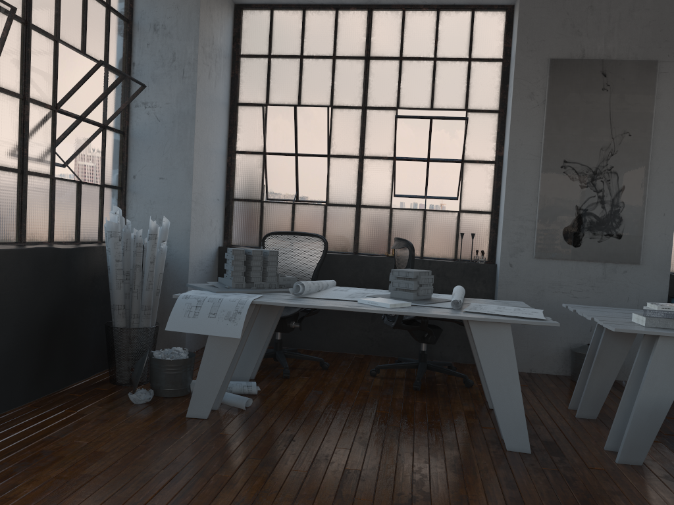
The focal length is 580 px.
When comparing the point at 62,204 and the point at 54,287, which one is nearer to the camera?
the point at 54,287

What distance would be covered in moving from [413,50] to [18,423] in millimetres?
4268

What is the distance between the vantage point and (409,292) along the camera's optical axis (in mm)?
3562

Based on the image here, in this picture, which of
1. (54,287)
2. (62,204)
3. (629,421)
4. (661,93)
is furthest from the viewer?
(661,93)

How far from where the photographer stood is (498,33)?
5162 millimetres

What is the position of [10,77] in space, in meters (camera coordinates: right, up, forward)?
(-1.93, 1.13, 3.45)

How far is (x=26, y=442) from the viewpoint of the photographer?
2.79m

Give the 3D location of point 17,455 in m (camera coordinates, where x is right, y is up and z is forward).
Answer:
(-1.44, -0.84, 2.64)

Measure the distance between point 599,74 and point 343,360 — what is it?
3.16 m

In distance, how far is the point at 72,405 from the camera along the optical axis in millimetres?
3388

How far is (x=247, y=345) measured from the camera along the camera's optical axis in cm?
402

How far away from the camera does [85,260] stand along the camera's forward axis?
12.7 feet

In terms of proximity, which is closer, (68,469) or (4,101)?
(68,469)

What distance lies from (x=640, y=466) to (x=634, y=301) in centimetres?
221

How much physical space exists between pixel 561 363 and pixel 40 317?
397 cm

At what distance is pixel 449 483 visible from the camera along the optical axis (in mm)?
2602

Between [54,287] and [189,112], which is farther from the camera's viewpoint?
[189,112]

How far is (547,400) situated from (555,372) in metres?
0.90

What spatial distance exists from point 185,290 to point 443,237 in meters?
2.33

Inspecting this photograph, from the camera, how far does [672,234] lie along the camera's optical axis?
4748mm

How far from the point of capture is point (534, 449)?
122 inches

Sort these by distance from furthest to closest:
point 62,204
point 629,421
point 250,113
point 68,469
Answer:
point 250,113 > point 62,204 > point 629,421 > point 68,469

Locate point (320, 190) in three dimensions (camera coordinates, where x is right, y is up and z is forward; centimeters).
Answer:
(-16, 75, 558)
